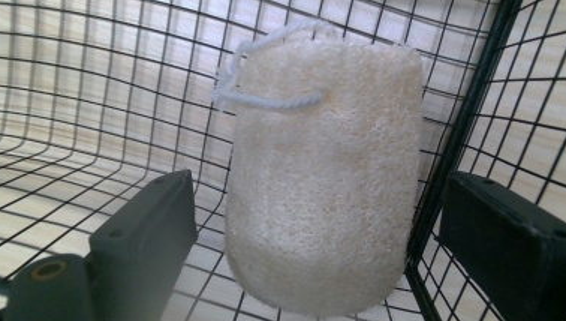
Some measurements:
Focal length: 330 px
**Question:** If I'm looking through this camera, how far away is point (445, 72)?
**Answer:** 135 mm

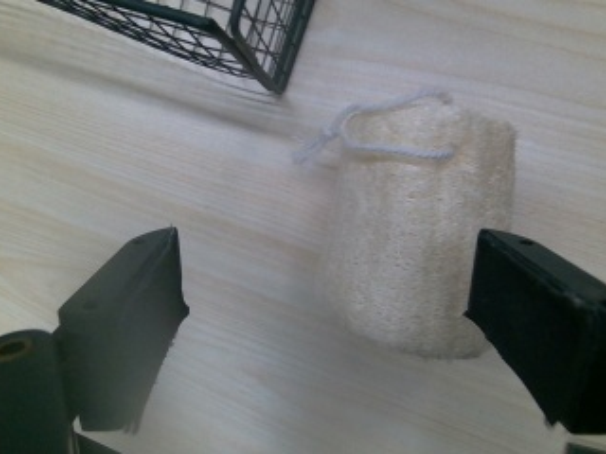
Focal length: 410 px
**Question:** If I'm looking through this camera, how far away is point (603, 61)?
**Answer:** 170 mm

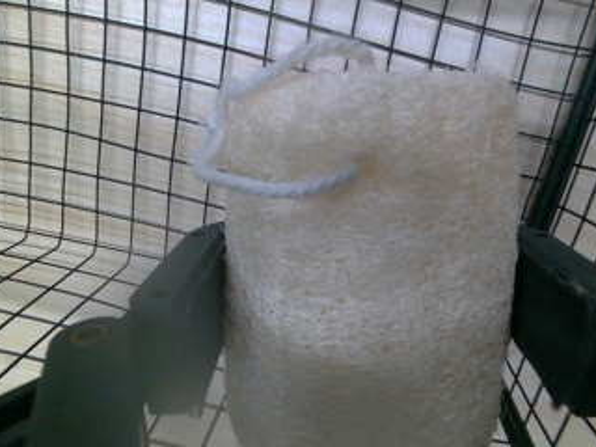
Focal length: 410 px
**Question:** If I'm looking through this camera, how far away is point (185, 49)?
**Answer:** 131 mm

